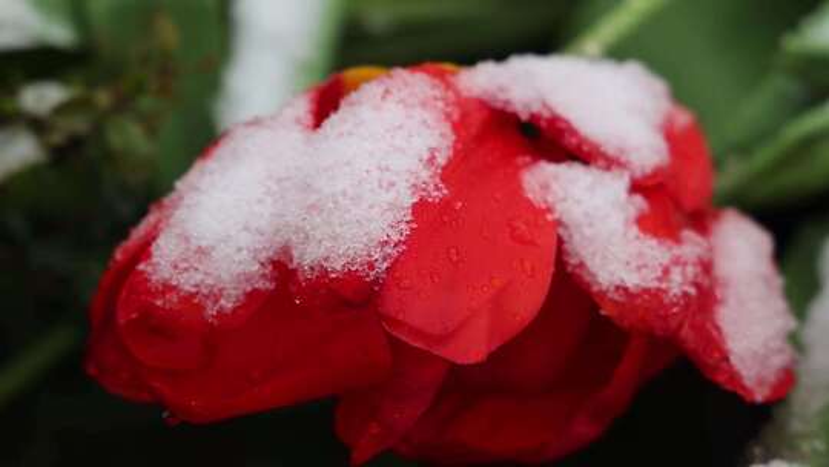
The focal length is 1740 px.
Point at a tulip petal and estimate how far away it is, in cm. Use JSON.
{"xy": [251, 346], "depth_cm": 16.3}
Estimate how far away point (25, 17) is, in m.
0.217
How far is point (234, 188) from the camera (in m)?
0.170
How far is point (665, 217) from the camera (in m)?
0.172
